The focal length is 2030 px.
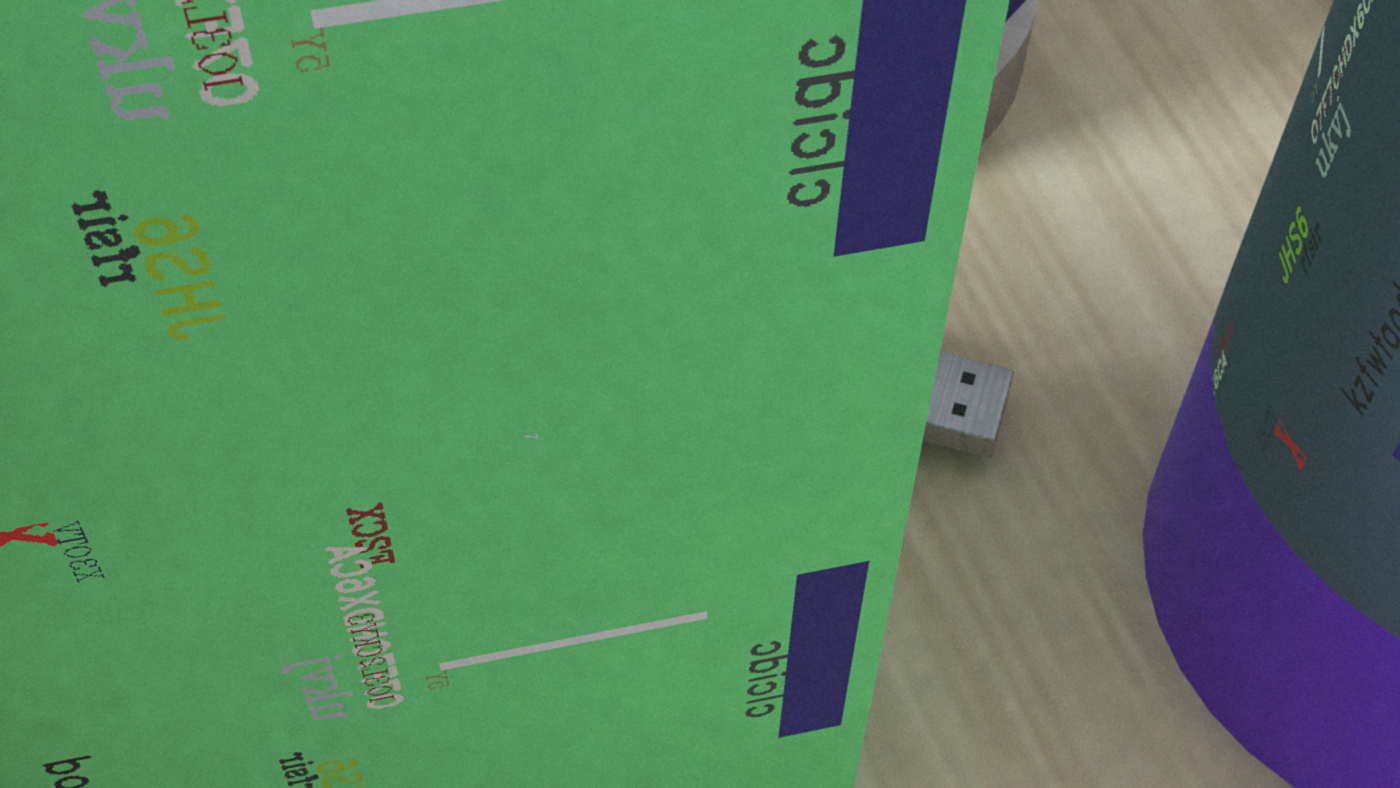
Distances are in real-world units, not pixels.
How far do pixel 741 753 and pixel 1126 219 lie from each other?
0.118 m

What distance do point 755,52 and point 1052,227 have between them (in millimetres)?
174

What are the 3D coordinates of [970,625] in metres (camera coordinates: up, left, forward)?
(-0.029, -0.034, 0.257)

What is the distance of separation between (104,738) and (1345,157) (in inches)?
4.89

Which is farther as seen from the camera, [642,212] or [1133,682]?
[1133,682]

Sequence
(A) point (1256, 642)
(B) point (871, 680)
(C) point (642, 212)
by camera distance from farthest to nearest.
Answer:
(A) point (1256, 642), (B) point (871, 680), (C) point (642, 212)

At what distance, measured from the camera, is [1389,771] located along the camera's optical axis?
0.232 metres

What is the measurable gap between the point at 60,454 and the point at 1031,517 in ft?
0.497

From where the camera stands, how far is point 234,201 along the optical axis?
127 mm

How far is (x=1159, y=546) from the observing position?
25.5 centimetres

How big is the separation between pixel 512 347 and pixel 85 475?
0.107 ft

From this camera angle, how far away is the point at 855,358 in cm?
15.8

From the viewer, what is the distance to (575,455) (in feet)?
0.525

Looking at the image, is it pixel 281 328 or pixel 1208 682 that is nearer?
pixel 281 328

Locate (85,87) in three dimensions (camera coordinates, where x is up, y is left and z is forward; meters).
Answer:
(0.018, 0.035, 0.116)

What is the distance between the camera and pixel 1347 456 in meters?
0.202

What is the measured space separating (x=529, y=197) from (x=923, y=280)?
33mm

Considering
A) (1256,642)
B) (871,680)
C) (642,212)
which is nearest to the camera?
(642,212)

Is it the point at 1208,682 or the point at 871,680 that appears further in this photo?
the point at 1208,682

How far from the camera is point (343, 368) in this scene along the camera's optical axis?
14.4 cm

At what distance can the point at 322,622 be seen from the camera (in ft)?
0.566

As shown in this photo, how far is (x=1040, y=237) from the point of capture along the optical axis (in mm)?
293

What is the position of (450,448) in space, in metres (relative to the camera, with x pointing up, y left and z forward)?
(-0.004, 0.019, 0.155)
